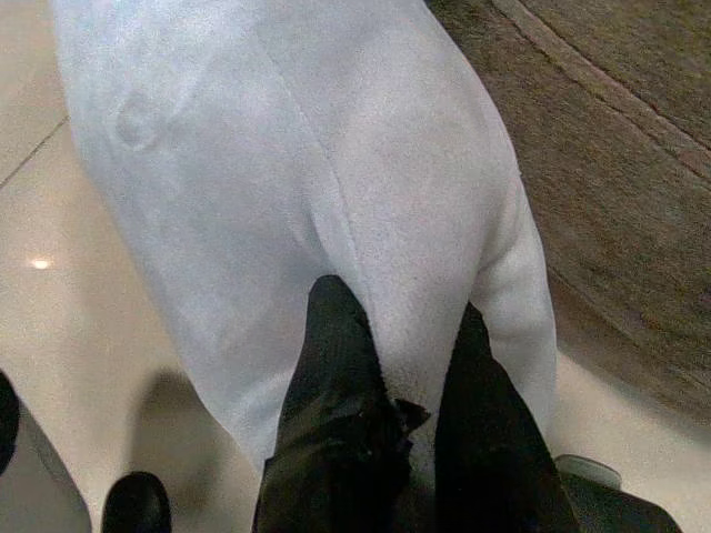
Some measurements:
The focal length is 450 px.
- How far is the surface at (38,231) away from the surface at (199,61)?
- I get 0.586 metres.
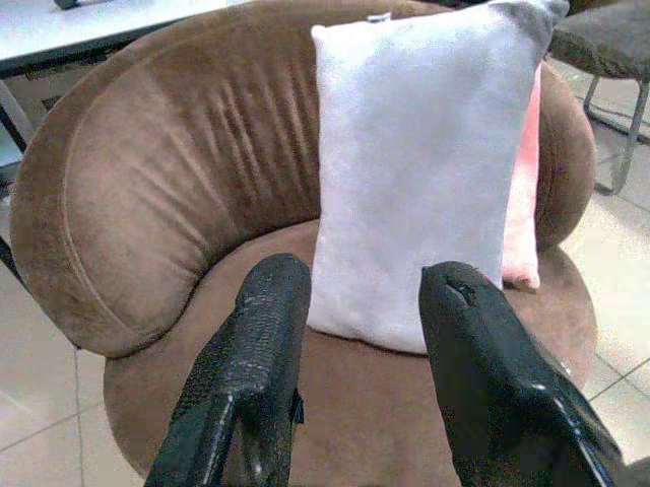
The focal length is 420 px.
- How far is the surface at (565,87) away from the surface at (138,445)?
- I get 0.802 metres.
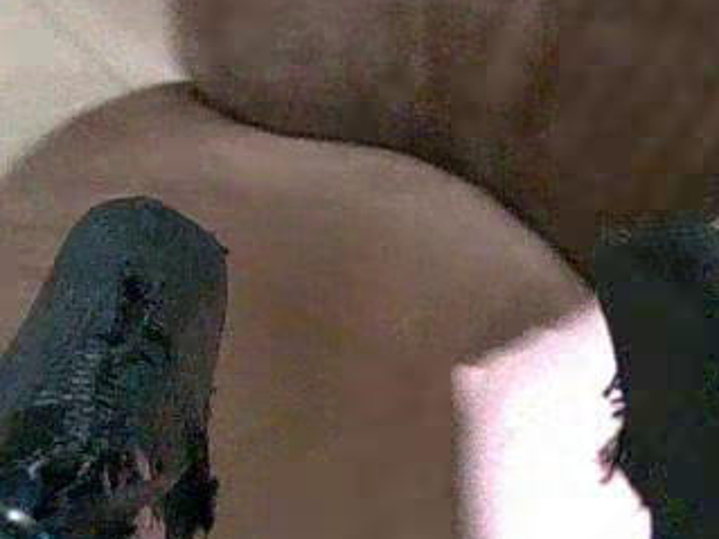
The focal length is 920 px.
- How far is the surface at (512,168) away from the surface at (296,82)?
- I get 0.200 metres.
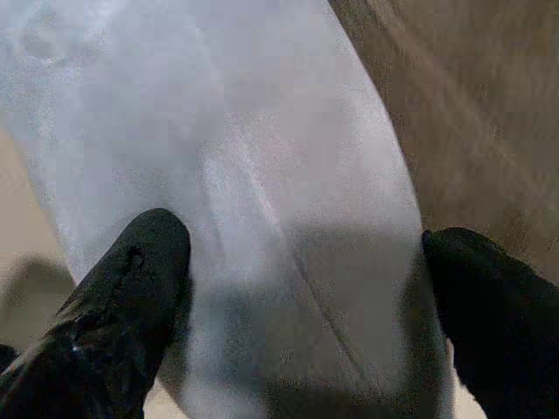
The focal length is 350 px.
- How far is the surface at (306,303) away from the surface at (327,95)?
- I get 0.056 metres.
